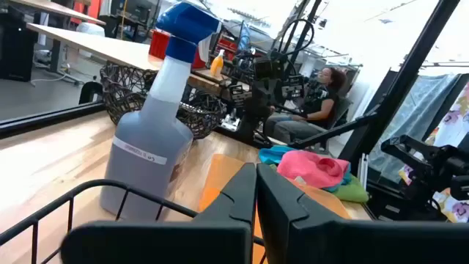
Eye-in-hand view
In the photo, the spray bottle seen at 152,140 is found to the left of the gripper.
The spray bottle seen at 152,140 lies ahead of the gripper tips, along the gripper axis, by 15.8 cm.
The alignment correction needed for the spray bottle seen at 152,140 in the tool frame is 10.8 cm left and 4.5 cm down.
